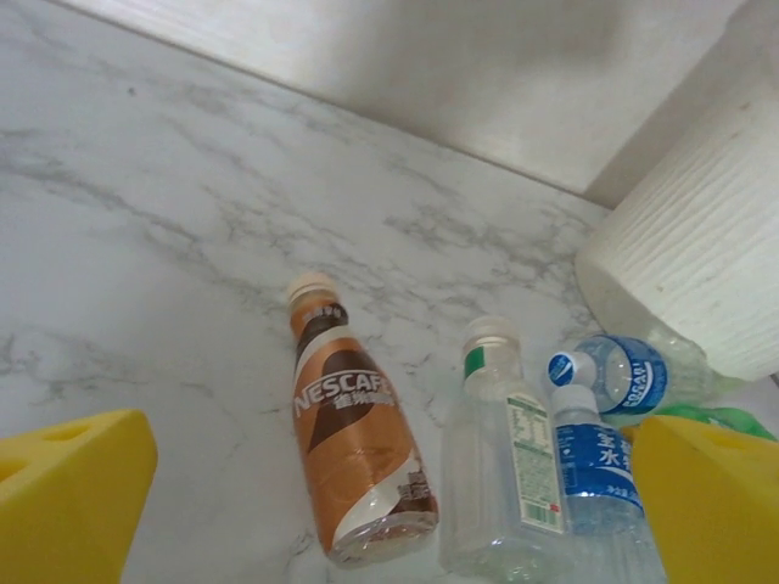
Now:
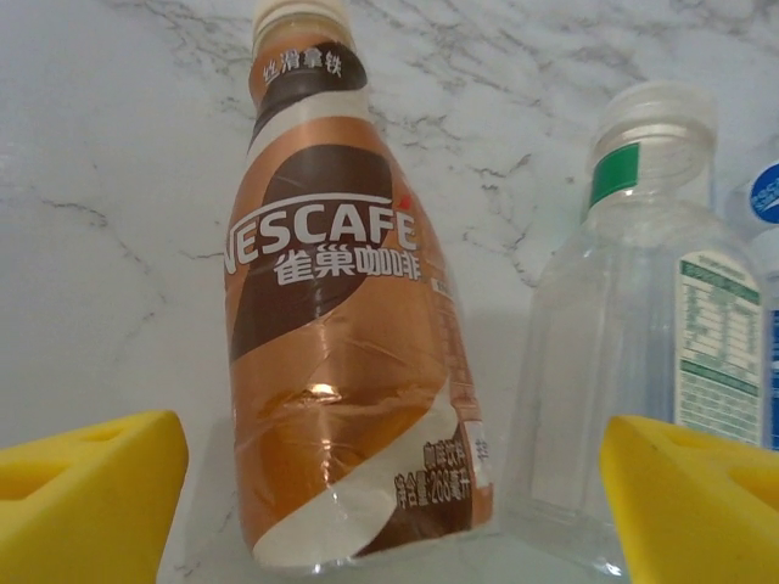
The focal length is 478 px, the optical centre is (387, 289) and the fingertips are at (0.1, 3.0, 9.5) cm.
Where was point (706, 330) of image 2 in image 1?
[523, 428]
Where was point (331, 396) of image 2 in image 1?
[367, 451]
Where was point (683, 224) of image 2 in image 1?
[509, 386]
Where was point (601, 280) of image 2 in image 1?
[474, 418]
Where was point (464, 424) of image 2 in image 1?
[422, 468]
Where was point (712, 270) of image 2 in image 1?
[522, 402]
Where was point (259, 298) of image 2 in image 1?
[327, 416]
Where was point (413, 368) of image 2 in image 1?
[397, 441]
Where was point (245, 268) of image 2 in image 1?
[317, 404]
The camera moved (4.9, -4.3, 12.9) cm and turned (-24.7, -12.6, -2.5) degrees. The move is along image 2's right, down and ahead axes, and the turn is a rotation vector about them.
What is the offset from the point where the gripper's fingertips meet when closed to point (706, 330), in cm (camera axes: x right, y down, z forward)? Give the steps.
Match in image 1: (523, 428)
Lens distortion: small
Without the rotation = (523, 428) rotated by (24.7, 12.6, 2.5) degrees = (638, 228)
Parallax in y = 228 − 330 = -102 px
Pixels from centre = 228 − 289 = -61 px
Depth = (focal length × move down − pixels from centre × move ahead) ÷ parallax = (478 × (-4.3) − (-61) × 12.9) ÷ (-102) = (-2055.4 − (-786.9)) ÷ (-102) = -1268.5 ÷ (-102) = 12.4 cm
Right of the camera = (x − centre x) × depth ÷ focal length = (706 − 387) × 12.4 ÷ 478 = 8.3 cm
Down from the camera = (y − centre y) × depth ÷ focal length = (330 − 289) × 12.4 ÷ 478 = 1.1 cm
Offset = (right, down, depth) − fingertips = (8.3, 1.1, 12.4) − (0.1, 3.0, 9.5) = (8.2, -1.9, 2.9) cm
Between the fingers? no
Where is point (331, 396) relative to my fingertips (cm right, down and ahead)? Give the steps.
Match in image 1: (367, 451)
Lens distortion: small
Without the rotation = (367, 451) rotated by (24.7, 12.6, 2.5) degrees = (471, 240)
Parallax in y = 240 − 396 = -156 px
Pixels from centre = 240 − 289 = -49 px
Depth = (focal length × move down − pixels from centre × move ahead) ÷ parallax = (478 × (-4.3) − (-49) × 12.9) ÷ (-156) = (-2055.4 − (-632.1)) ÷ (-156) = -1423.3 ÷ (-156) = 9.1 cm
Right of the camera = (x − centre x) × depth ÷ focal length = (331 − 387) × 9.1 ÷ 478 = -1.1 cm
Down from the camera = (y − centre y) × depth ÷ focal length = (396 − 289) × 9.1 ÷ 478 = 2.0 cm
Offset = (right, down, depth) − fingertips = (-1.1, 2.0, 9.1) − (0.1, 3.0, 9.5) = (-1.2, -1.0, -0.4) cm
Between the fingers? yes
